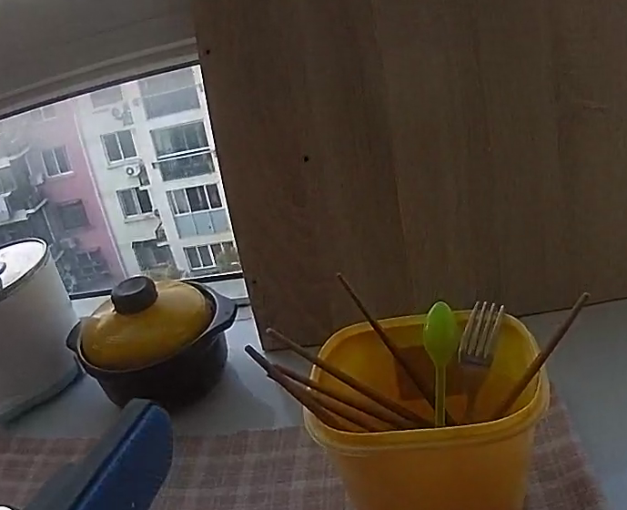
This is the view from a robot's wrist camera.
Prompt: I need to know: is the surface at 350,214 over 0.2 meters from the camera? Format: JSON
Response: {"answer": true}

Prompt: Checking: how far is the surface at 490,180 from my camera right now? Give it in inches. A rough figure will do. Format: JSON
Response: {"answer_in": 21}

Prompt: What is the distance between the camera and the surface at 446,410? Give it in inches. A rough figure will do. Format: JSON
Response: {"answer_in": 15}

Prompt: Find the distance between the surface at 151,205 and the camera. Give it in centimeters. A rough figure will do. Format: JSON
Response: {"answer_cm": 74}

